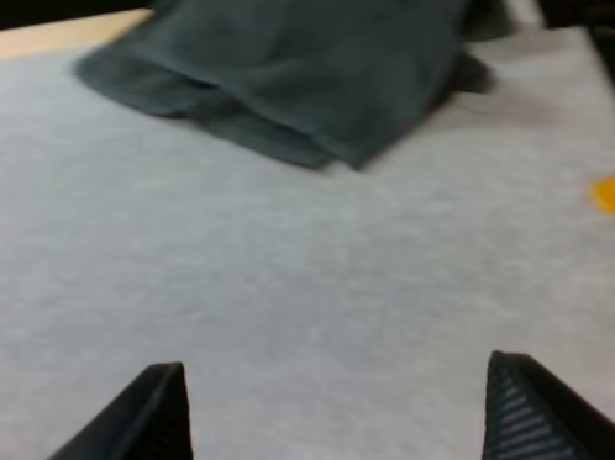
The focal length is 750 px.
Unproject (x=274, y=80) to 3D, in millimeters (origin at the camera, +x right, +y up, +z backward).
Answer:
(-26, 117, -592)

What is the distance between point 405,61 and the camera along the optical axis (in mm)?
588

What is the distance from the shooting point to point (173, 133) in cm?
58.5

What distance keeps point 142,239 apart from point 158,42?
23.5 centimetres

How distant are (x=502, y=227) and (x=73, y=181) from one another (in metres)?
0.314

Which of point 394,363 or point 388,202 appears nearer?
point 394,363

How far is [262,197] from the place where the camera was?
51.5 cm

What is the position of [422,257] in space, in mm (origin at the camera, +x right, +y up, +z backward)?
(69, -16, -453)

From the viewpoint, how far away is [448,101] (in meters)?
0.557

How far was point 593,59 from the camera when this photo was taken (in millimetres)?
565

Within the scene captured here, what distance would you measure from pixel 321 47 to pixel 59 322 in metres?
0.299

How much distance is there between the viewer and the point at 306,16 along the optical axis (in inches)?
24.40

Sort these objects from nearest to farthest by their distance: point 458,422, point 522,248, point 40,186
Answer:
point 458,422, point 522,248, point 40,186

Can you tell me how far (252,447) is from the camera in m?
0.381

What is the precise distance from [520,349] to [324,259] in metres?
0.130

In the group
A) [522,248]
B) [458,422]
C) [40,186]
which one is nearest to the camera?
[458,422]

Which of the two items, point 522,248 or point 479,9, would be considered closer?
point 522,248

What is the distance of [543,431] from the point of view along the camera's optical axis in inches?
3.89

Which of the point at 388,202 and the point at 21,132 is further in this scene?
the point at 21,132

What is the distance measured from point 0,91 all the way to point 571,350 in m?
0.532

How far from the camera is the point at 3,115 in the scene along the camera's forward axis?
0.648 metres

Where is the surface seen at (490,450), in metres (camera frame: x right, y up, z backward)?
(0.030, -0.036, -0.122)

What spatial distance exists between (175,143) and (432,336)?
0.876ft
